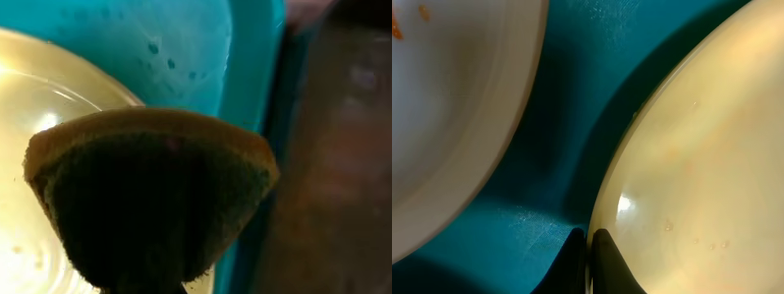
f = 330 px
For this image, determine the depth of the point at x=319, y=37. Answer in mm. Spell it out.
one hundred forty-three millimetres

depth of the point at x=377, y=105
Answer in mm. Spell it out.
one hundred fifty-six millimetres

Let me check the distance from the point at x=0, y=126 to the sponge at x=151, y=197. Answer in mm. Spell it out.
ninety-two millimetres

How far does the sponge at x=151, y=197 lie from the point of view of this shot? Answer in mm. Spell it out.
sixty-six millimetres

